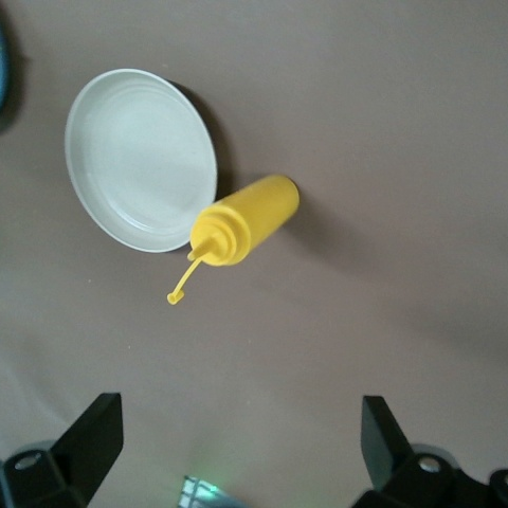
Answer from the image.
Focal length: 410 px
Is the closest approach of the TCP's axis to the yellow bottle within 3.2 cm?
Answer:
nope
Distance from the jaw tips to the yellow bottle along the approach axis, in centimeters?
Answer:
13.6 cm
